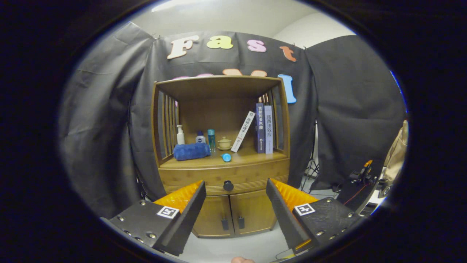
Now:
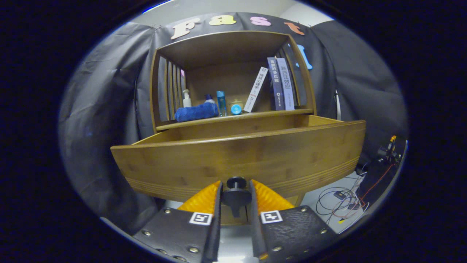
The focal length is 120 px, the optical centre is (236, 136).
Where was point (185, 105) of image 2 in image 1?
[179, 140]
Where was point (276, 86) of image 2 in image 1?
[259, 132]
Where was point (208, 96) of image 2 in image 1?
[200, 133]
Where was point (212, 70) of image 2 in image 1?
[204, 104]
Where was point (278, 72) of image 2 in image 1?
[263, 119]
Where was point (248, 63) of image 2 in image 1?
[238, 99]
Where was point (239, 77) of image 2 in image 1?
[228, 114]
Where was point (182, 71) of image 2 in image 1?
[176, 102]
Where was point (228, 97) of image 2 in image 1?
[217, 133]
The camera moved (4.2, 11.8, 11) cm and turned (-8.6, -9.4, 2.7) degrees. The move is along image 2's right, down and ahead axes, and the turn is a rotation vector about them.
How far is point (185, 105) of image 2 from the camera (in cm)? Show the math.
Match in image 1: (179, 140)
Lens distortion: too large to triangulate
Depth ≈ 57.4 cm
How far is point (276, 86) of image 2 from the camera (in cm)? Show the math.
Match in image 1: (259, 132)
Lens distortion: too large to triangulate
Depth ≈ 41.8 cm
